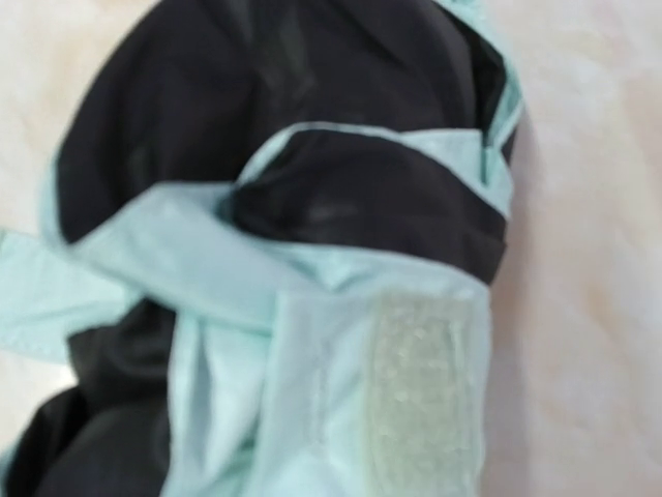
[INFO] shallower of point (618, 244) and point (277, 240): point (277, 240)
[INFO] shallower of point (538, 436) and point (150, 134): point (150, 134)
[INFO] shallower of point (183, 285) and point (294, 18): point (183, 285)
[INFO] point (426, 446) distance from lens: 2.5 in
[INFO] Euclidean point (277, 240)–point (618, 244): 4.4 in
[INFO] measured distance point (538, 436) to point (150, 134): 4.3 in
